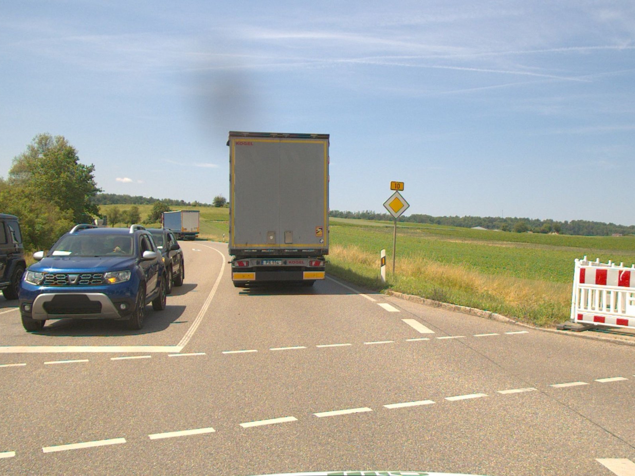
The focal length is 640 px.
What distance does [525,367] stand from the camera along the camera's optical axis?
7805 millimetres

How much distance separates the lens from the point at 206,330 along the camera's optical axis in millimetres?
10524

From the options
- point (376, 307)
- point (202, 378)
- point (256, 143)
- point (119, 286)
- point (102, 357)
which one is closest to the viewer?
point (202, 378)

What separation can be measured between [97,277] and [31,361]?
2.05m

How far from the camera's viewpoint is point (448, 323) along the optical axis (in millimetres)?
11314

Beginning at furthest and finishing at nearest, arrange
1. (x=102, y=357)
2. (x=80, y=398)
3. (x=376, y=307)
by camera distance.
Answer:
(x=376, y=307), (x=102, y=357), (x=80, y=398)

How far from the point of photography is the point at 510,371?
7.49 metres

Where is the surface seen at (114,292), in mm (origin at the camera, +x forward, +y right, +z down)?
(9857, -3081, 785)

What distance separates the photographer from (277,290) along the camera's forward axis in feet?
58.0

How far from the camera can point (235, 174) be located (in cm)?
1583

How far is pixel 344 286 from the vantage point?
63.3ft

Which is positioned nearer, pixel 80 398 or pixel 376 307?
pixel 80 398

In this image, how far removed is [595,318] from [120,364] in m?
7.52

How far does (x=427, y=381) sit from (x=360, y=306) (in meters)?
7.19

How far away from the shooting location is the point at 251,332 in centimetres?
1031

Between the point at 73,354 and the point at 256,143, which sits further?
the point at 256,143

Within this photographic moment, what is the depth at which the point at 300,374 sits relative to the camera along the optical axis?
7207 millimetres

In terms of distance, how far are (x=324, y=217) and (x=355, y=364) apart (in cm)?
1094

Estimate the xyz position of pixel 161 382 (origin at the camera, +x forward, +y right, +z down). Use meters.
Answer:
(6.90, -1.66, 1.47)

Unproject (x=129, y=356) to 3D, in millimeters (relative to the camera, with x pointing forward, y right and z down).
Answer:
(8282, -2384, 1432)

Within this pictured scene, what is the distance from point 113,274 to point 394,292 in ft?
26.0

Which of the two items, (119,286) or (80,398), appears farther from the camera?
(119,286)

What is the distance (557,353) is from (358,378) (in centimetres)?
337
